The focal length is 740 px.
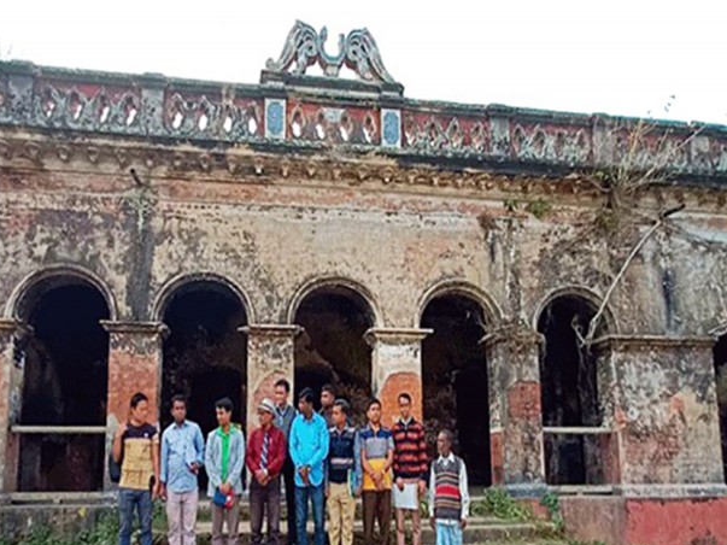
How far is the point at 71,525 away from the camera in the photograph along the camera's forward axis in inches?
325

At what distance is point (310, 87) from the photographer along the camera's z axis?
10.6 metres

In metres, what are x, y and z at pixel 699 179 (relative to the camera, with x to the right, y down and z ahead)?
(4.81, -1.34, 11.14)

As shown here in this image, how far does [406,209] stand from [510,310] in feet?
6.53

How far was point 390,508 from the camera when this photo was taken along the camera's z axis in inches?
300

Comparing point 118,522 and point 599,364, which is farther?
point 599,364

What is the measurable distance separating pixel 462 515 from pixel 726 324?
5.81m

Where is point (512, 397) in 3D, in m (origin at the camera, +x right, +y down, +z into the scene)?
(2.01, 1.69, 10.24)

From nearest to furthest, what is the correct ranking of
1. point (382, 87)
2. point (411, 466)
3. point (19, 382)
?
point (411, 466) < point (19, 382) < point (382, 87)

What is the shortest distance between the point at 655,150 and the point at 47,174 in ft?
28.1

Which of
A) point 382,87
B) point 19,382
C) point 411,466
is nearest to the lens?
point 411,466

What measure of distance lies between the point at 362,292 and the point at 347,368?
3.01 meters

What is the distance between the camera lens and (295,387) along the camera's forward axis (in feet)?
41.1

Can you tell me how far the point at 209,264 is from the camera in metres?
9.51

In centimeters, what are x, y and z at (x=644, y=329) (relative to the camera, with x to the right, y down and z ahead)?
(392, 81, 1078)

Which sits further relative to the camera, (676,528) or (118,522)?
(676,528)

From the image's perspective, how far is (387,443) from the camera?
7.60 metres

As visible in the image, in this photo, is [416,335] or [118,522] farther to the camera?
[416,335]

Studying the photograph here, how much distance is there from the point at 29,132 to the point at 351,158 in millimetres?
4087

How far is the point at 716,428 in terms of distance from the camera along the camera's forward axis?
10.7 metres

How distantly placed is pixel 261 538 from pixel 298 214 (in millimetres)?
4336

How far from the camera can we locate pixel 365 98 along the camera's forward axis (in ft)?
34.1

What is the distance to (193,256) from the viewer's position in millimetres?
9486
